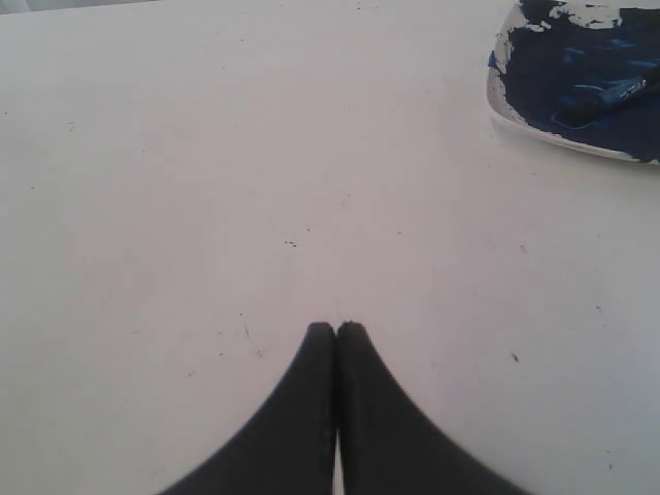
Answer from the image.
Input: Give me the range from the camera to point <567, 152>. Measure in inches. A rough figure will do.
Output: 15
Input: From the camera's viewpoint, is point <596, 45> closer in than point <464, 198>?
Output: no
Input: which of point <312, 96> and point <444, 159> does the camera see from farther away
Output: point <312, 96>
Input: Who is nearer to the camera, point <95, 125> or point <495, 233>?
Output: point <495, 233>
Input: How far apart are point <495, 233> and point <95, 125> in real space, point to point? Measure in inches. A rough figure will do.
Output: 14
